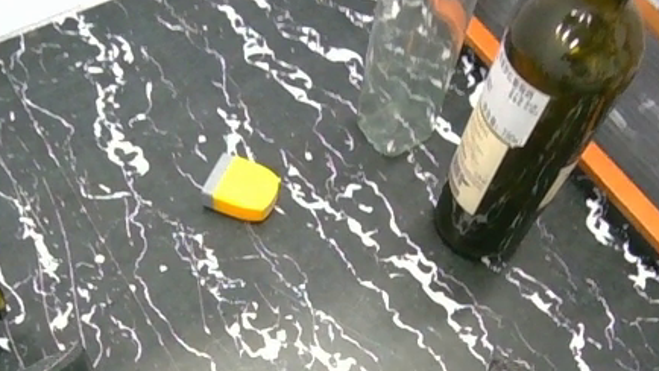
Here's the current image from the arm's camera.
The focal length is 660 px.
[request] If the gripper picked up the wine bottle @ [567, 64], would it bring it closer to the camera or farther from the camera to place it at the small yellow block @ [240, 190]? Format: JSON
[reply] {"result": "farther"}
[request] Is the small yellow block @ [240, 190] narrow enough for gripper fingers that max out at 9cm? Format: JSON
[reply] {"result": true}
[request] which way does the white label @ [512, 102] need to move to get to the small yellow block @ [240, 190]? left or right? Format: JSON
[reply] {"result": "left"}
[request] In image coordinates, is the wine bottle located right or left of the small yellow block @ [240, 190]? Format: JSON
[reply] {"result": "right"}
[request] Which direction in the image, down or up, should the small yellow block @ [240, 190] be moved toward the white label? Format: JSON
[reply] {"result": "up"}
